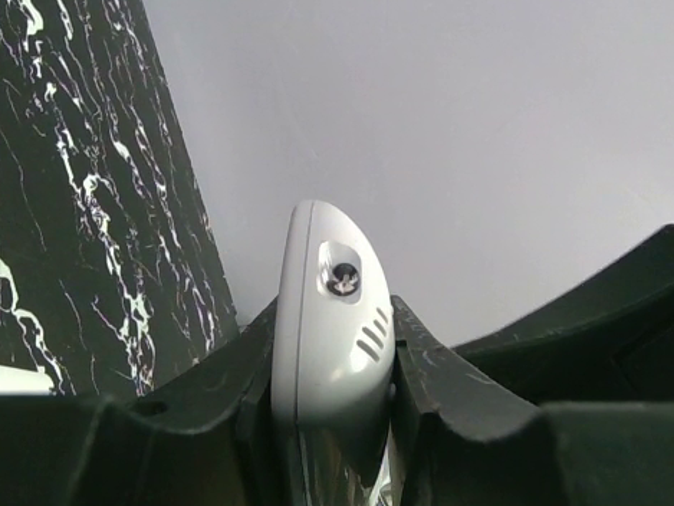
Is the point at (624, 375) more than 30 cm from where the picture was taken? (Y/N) N
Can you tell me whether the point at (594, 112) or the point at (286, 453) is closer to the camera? The point at (286, 453)
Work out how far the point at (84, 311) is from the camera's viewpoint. 41.4 cm
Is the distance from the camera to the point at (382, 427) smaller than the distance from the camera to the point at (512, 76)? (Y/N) Y
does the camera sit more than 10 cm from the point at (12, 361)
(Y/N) Y
